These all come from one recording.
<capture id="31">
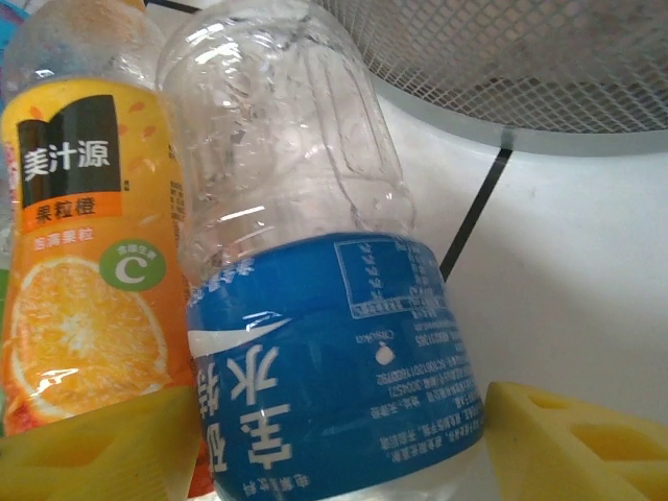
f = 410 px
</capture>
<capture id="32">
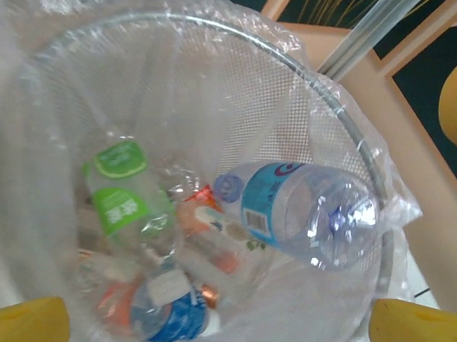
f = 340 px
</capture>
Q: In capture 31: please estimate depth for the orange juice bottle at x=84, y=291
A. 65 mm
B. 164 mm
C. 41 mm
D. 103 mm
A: D. 103 mm
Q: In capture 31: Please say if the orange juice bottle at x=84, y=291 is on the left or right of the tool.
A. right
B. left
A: B. left
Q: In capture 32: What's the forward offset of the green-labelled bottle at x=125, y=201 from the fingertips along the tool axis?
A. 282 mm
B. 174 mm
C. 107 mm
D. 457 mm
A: B. 174 mm
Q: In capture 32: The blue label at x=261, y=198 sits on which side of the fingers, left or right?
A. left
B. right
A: B. right
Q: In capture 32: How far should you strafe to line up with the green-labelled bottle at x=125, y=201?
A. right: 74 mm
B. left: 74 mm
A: B. left: 74 mm
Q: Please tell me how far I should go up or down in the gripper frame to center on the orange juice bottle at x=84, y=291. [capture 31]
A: Up: 18 mm
